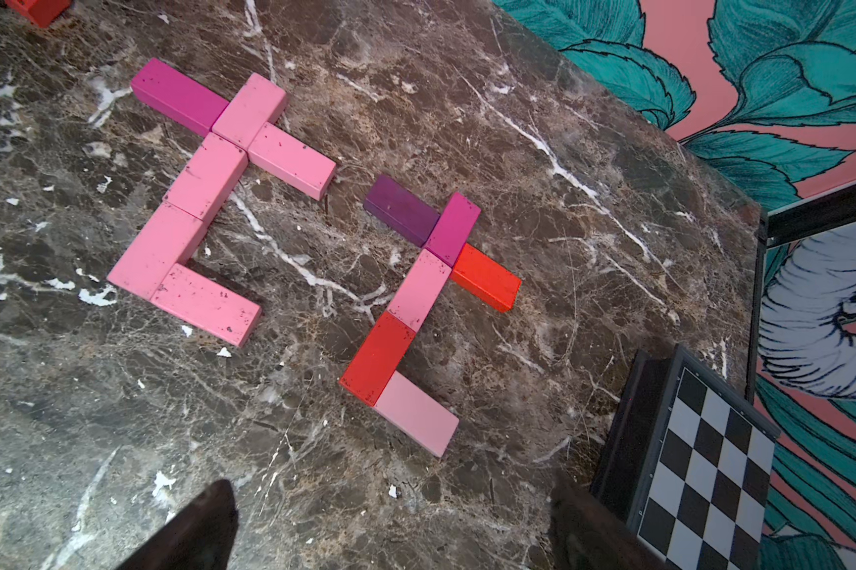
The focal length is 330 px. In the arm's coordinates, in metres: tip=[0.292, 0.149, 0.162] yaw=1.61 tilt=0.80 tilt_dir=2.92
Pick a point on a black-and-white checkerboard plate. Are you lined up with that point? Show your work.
Black-and-white checkerboard plate: pixel (707, 473)
Going straight down, the gripper lands at: (337, 447)
Error right in the image ~ 0.300 m
Error up in the image ~ -0.021 m
Image right, in the arm's axes = (cos(yaw), sin(yaw)) = (cos(1.61), sin(1.61)) = (-0.039, 0.999)
Image up, in the arm's axes = (-sin(yaw), cos(yaw)) = (-0.999, -0.039)
Move = error right * image right + error up * image up = 0.300 * (-0.039, 0.999) + (-0.021) * (-0.999, -0.039) = (0.009, 0.301) m
New position = tip + move = (0.292, 0.149) + (0.009, 0.301) = (0.301, 0.450) m
Distance to move = sqrt(0.009**2 + 0.301**2) = 0.301 m
Lined up (within 0.02 m)? 0.301 >= 0.02, so no
